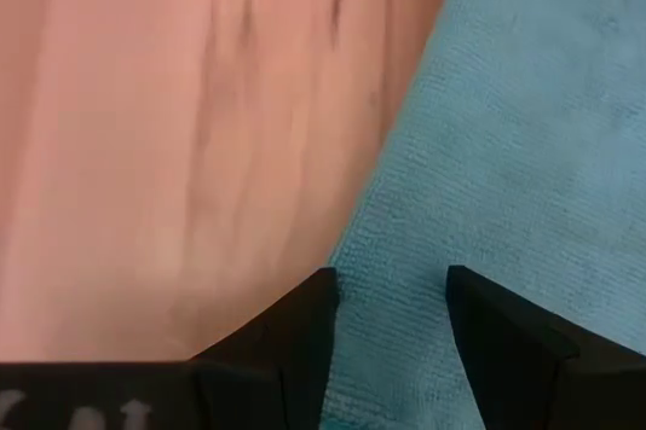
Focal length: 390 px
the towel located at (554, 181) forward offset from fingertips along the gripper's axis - 0.9 inches
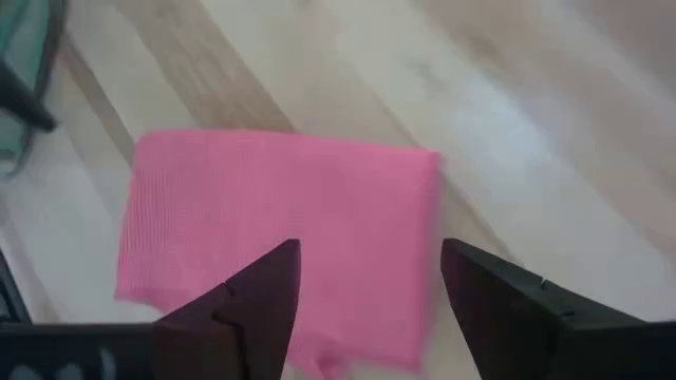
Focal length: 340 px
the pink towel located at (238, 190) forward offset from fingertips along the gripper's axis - 2.5 inches
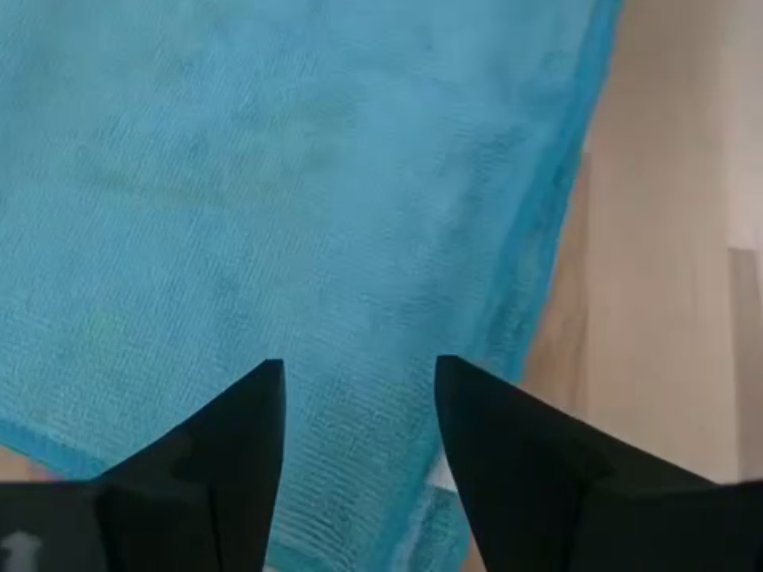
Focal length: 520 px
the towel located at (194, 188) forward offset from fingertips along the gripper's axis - 2.5 inches
